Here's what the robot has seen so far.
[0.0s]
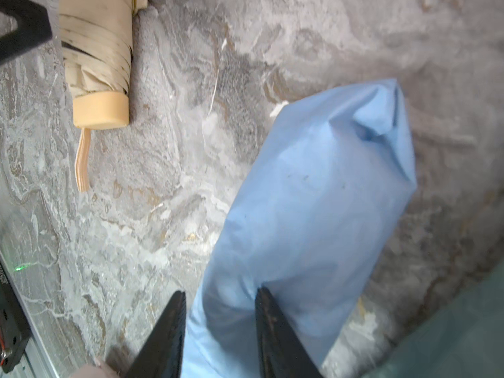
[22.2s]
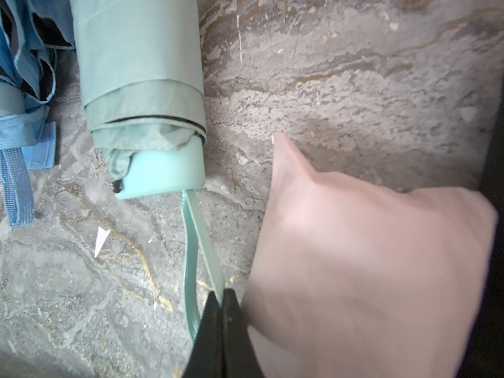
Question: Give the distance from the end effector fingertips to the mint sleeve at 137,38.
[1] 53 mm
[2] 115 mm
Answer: 2

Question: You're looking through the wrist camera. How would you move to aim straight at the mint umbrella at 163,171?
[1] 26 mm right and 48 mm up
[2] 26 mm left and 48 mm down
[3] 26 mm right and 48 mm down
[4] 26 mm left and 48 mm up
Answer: 4

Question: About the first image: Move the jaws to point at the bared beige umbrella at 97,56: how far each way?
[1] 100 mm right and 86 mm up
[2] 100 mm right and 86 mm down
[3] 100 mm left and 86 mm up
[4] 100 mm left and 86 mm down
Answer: 3

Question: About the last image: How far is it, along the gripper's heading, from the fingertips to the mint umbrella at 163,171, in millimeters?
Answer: 21 mm

